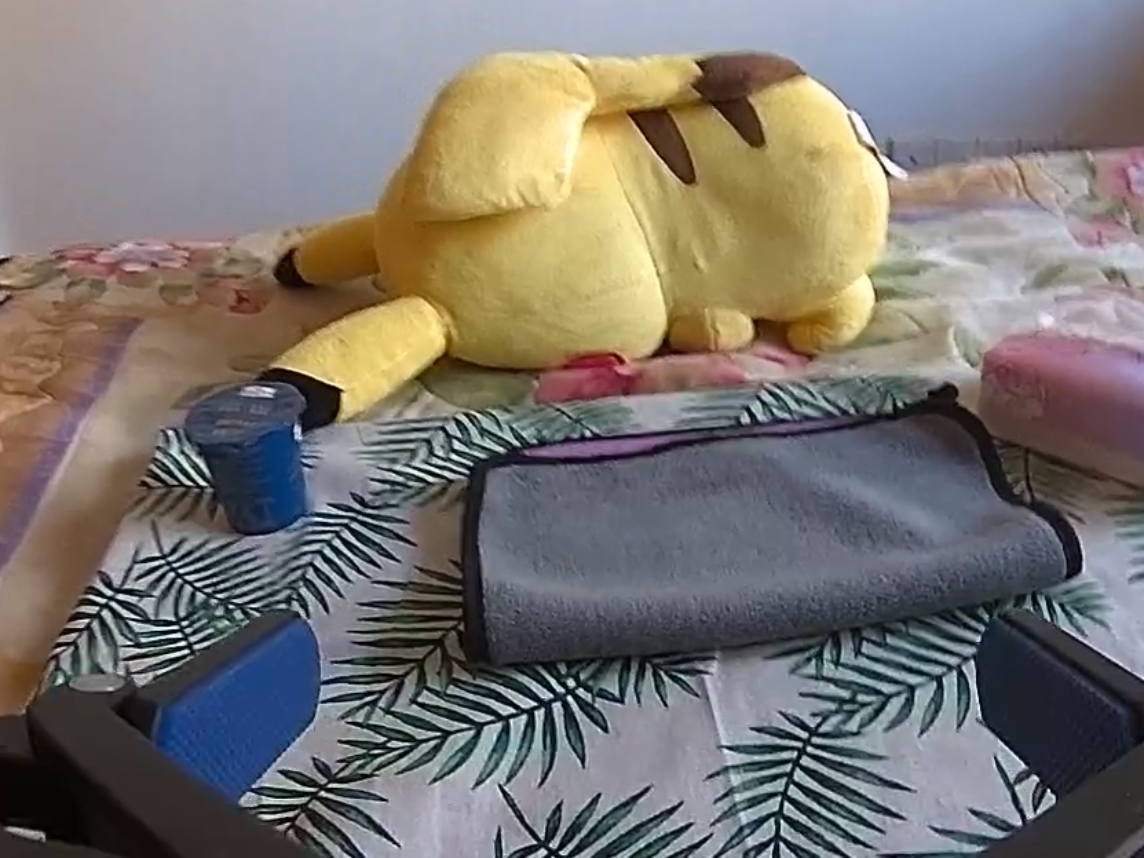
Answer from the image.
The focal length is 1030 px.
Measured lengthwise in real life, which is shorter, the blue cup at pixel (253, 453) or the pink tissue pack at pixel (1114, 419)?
the blue cup
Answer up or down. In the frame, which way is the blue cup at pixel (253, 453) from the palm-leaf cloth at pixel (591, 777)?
up
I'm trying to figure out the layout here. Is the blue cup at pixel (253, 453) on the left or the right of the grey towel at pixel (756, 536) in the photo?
left
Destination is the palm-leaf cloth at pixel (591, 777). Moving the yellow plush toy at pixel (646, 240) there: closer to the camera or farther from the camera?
closer
